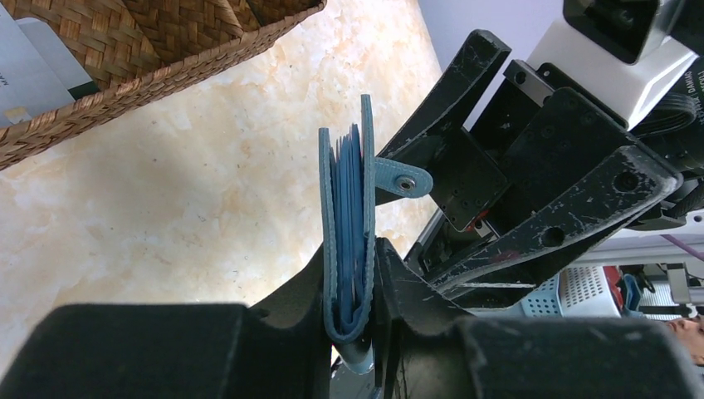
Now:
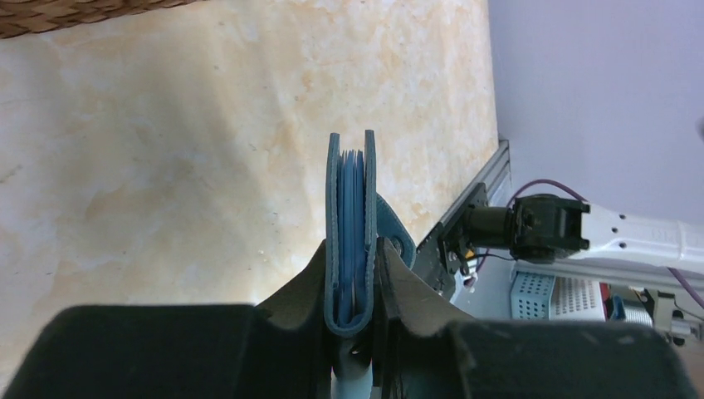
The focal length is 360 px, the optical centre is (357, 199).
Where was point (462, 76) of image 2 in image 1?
[412, 102]
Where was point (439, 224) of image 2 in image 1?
[417, 243]
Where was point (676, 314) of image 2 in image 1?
[691, 283]
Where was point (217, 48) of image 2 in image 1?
[153, 144]
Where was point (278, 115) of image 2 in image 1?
[222, 185]
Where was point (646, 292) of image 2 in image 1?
[658, 265]
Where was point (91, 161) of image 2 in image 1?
[51, 264]
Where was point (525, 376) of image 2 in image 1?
on the gripper
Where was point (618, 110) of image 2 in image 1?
hidden
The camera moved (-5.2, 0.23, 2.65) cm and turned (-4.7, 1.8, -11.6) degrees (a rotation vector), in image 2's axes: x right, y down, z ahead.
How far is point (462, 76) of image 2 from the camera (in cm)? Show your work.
Same point in image 1: (412, 102)
Lens distortion: small
Without the rotation = (412, 102) rotated by (4.7, -1.8, 11.6) degrees = (423, 83)
Disparity in x = 423 − 462 = -39 px
Pixels from centre = 423 − 357 = 66 px
Depth = (focal length × move right − pixels from centre × move ahead) / disparity = (360 × (-5.2) − 66 × 2.65) / (-39) = (-1872 − 174.9) / (-39) = -2046.9 / (-39) = 52.5 cm
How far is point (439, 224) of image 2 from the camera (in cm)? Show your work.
Same point in image 1: (417, 243)
Lens distortion: small
Without the rotation = (417, 243) rotated by (4.7, -1.8, 11.6) degrees = (398, 223)
Disparity in x = 398 − 439 = -41 px
Pixels from centre = 398 − 357 = 41 px
Depth = (focal length × move right − pixels from centre × move ahead) / disparity = (360 × (-5.2) − 41 × 2.65) / (-41) = (-1872 − 108.65) / (-41) = -1980.65 / (-41) = 48.3 cm
